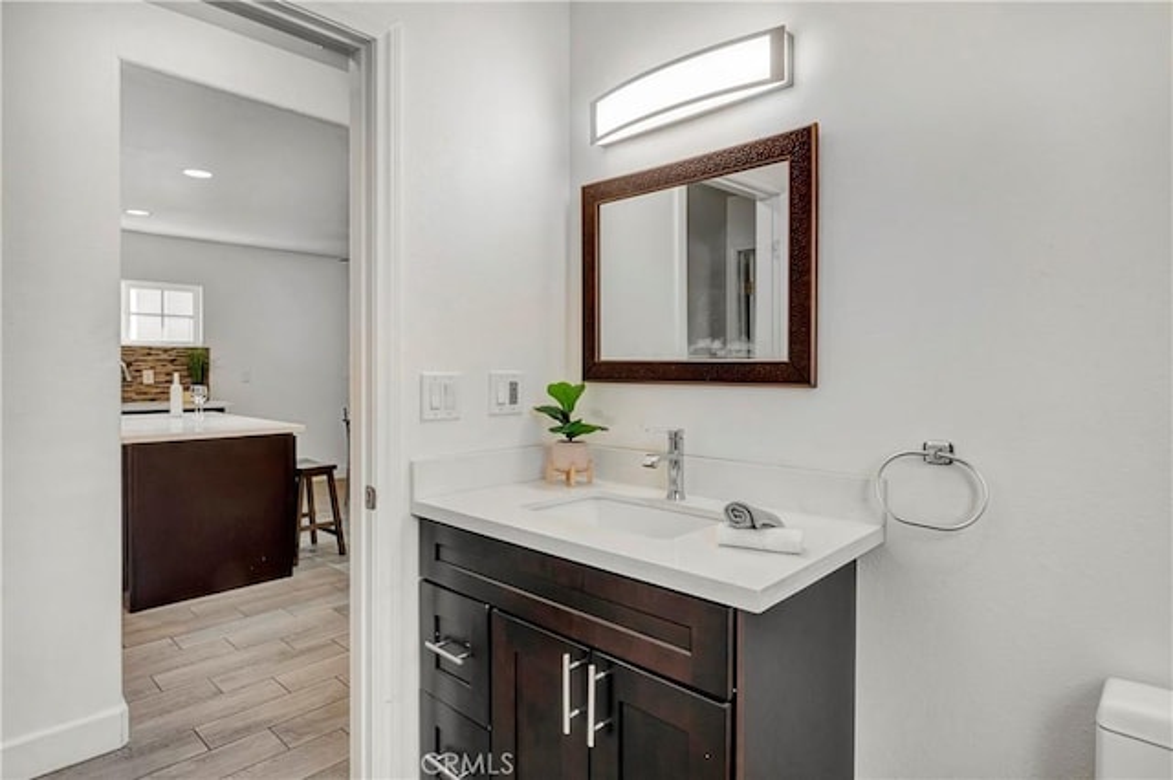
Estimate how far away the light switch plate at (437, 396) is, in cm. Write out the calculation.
Edge pixels: (439, 372), (439, 421)
Physical size ≈ 12.5 cm
Size in the image = 421 - 372 = 49 px
Focal length ≈ 660 px
Depth = focal length · physical size / size in the image = 660 · 12.5 / 49 = 168.4 cm
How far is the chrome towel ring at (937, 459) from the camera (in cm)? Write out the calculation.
Edge pixels: (872, 486), (988, 486)
Physical size ≈ 22.8 cm
Size in the image = 988 - 872 = 116 px
Depth = focal length · physical size / size in the image = 660 · 22.8 / 116 = 129.7 cm
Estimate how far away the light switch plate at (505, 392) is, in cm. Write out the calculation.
Edge pixels: (505, 371), (505, 414)
Physical size ≈ 12.3 cm
Size in the image = 414 - 371 = 43 px
Depth = focal length · physical size / size in the image = 660 · 12.3 / 43 = 188.8 cm
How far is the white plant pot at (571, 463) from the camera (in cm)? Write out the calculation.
Edge pixels: (545, 464), (592, 463)
Physical size ≈ 13.0 cm
Size in the image = √((592 - 545)² + (464 - 463)²) = 47 px
Depth = focal length · physical size / size in the image = 660 · 13.0 / 47 = 182.6 cm
